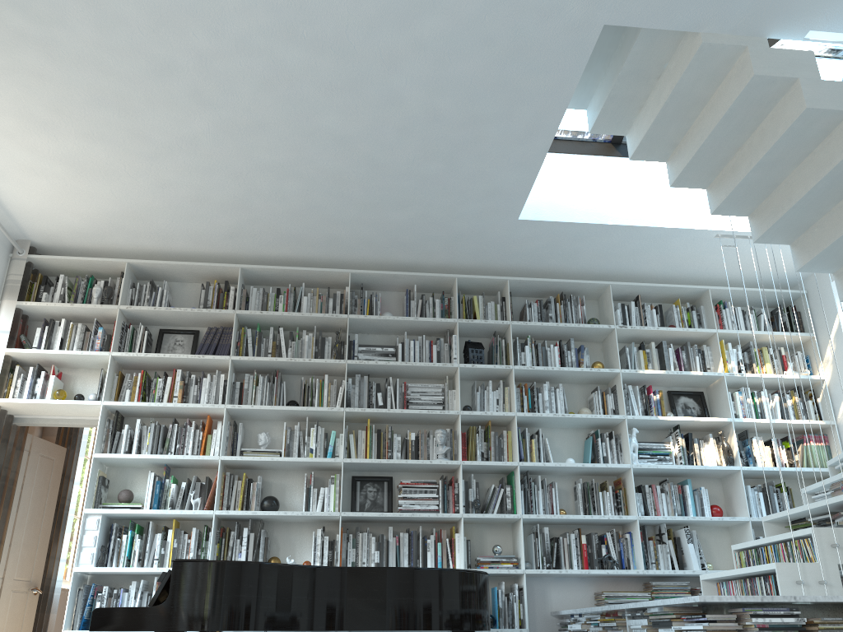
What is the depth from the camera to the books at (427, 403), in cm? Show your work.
Opposite edges: (407, 404), (444, 404)
Actual span parallel to the image plane ≈ 28.2 cm
Apparent span = 444 − 407 = 37 px
Focal length ≈ 730 px
Distance = focal length × actual span / apparent span = 730 × 28.2 / 37 = 556.4 cm
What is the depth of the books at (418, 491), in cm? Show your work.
Opposite edges: (398, 491), (437, 491)
Actual span parallel to the image plane ≈ 28.3 cm
Apparent span = 437 − 398 = 39 px
Distance = focal length × actual span / apparent span = 730 × 28.3 / 39 = 529.7 cm
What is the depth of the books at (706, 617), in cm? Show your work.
Opposite edges: (682, 617), (736, 617)
Actual span parallel to the image plane ≈ 24.1 cm
Apparent span = 736 − 682 = 54 px
Distance = focal length × actual span / apparent span = 730 × 24.1 / 54 = 325.8 cm
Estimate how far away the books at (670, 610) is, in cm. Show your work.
Opposite edges: (646, 609), (702, 610)
Actual span parallel to the image plane ≈ 26.8 cm
Apparent span = √((702 − 646)² + (610 − 609)²) = 56 px
Distance = focal length × actual span / apparent span = 730 × 26.8 / 56 = 349.4 cm
